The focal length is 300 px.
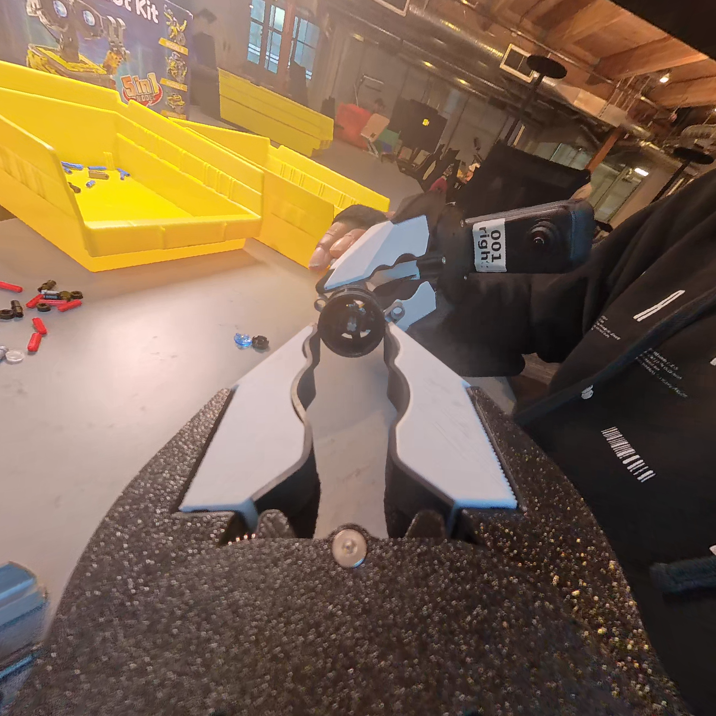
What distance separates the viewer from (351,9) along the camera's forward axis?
411.2 cm

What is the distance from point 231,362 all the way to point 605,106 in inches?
286.92

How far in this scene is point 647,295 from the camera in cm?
25.0

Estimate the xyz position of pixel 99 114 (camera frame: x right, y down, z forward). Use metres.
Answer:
(-0.362, -0.340, 0.420)

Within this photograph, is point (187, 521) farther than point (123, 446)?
No

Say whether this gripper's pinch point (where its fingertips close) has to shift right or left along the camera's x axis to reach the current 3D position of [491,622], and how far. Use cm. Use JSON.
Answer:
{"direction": "right", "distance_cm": 1.9}

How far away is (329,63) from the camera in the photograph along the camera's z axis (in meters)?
4.19

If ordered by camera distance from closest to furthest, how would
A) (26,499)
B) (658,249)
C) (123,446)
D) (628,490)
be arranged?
1. (26,499)
2. (123,446)
3. (628,490)
4. (658,249)

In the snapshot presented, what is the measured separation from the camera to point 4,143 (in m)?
0.24

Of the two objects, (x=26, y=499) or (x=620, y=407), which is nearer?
(x=26, y=499)

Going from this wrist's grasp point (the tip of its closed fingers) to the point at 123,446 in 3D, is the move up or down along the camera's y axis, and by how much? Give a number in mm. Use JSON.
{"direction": "down", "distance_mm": 67}

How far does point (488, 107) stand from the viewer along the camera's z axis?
4923 millimetres

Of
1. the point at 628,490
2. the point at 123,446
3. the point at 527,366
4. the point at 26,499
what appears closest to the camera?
the point at 26,499

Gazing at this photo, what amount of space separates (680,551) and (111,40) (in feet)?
2.59

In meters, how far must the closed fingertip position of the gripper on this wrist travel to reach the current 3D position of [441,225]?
0.12

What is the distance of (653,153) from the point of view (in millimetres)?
4931

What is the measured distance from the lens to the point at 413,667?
0.131ft

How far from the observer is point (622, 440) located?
217 millimetres

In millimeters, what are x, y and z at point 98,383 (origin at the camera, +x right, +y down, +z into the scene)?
(-175, 18, 203)

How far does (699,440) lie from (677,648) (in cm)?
11.3

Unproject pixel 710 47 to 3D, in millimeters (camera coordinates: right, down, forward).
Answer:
(3204, -2818, 2727)

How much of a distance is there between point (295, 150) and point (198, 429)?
100.4cm

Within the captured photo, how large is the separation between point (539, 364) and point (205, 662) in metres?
0.52

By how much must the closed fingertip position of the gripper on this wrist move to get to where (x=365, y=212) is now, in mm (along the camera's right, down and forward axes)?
(5, -87, 56)

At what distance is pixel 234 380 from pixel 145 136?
16.94 inches

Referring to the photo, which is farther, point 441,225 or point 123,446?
point 441,225

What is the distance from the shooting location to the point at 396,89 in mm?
4500
